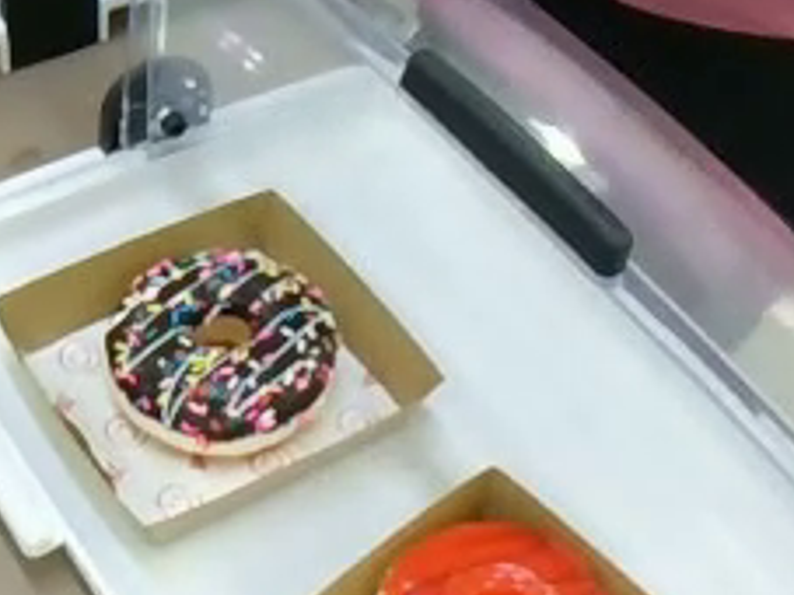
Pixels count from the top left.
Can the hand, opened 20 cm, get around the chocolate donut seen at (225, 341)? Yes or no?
yes
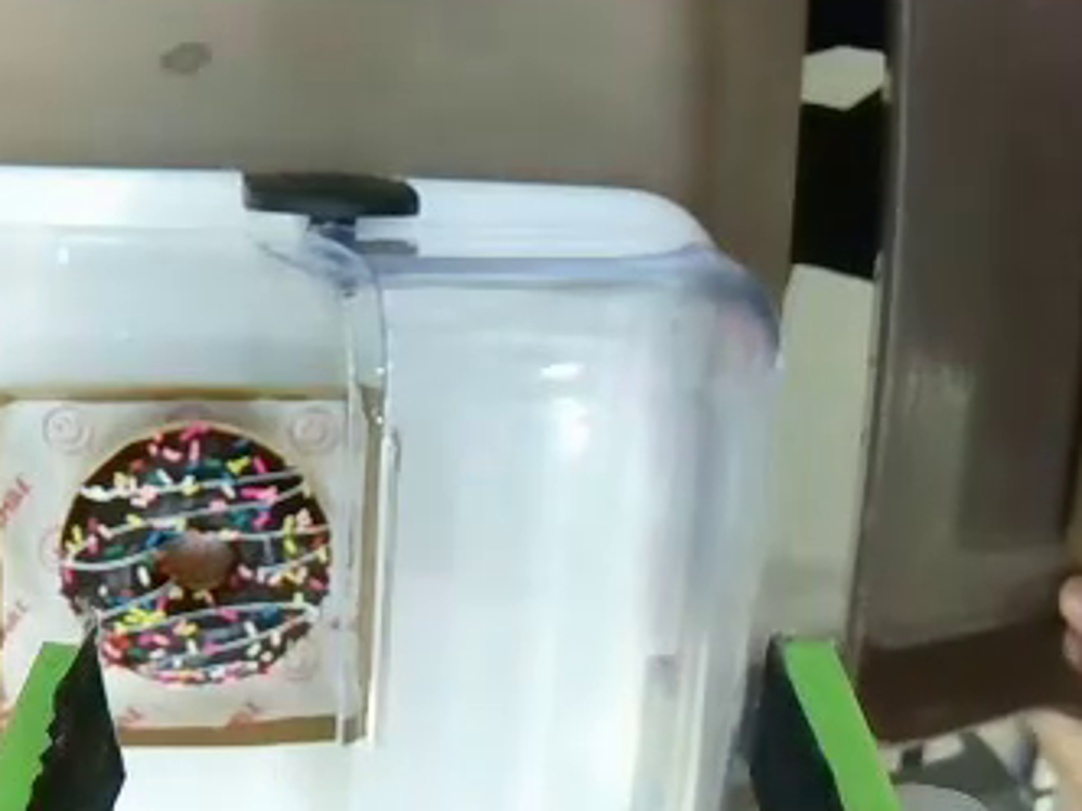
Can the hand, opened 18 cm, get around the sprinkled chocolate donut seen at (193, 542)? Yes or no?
yes
